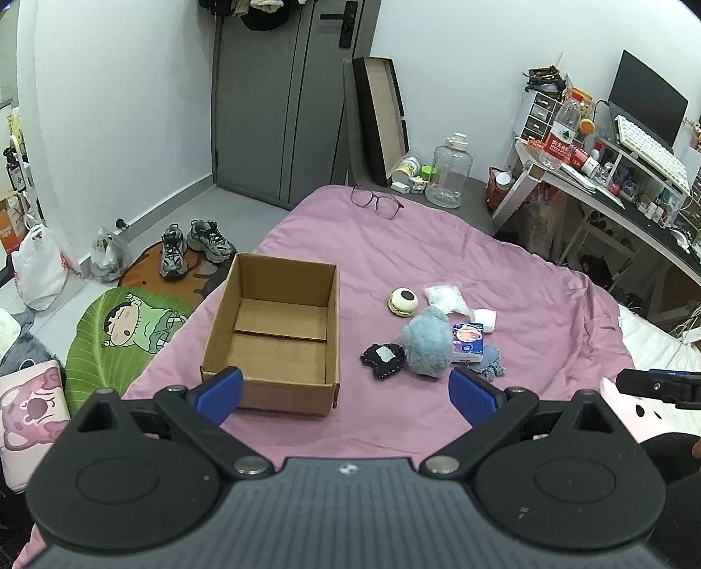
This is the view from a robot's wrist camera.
Camera-to-spot at 508,125 range, in cm? Just the number.
Answer:
101.9
At which pixel can you see the small black pouch, and how far away, in cm? Write "None" for anything that's not in the picture.
Answer:
382,359, 47.5cm
please estimate depth for the spot at 290,146
Measure in cm. Just the number.
Answer:
142.9
distance the spot at 294,345 and the blue tissue pack at 468,344
Measure in cm. Just the number. Write "None" for anything that's not in the picture.
Answer:
27.1
Given the spot at 345,91 and the blue-grey plush at 427,342, return the one farther from the camera. Write "None" for anything that's not in the picture.
Answer:
spot at 345,91
